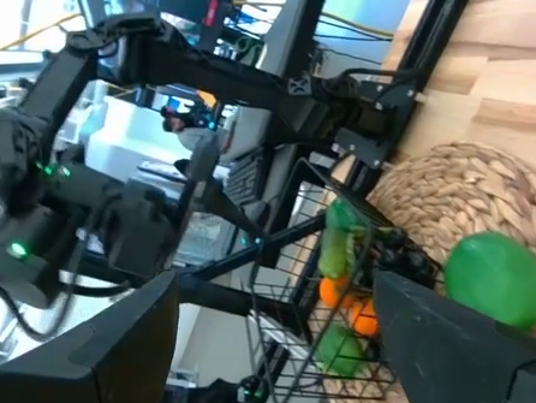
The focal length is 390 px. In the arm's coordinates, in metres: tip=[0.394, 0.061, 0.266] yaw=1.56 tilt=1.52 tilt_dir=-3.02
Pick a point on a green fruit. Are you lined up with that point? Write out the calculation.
Green fruit: pixel (494, 270)
Where the gripper would land if lowered vertically: right of the picture
Error right in the picture ≈ -0.034 m
Error up in the picture ≈ 0.149 m
Picture right, in the arm's axes = (cos(yaw), sin(yaw)) = (cos(1.56), sin(1.56)) = (0.011, 1.000)
Picture up, in the arm's axes = (-sin(yaw), cos(yaw)) = (-1.000, 0.011)
Move = error right × picture right + error up × picture up = -0.034 × (0.011, 1.000) + 0.149 × (-1.000, 0.011) = (-0.149, -0.032) m
New position = tip + move = (0.394, 0.061) + (-0.149, -0.032) = (0.245, 0.029) m
Distance to move = √((-0.149)² + (-0.032)²) = 0.152 m
Lined up (within 0.02 m)? 0.152 ≥ 0.02, so no
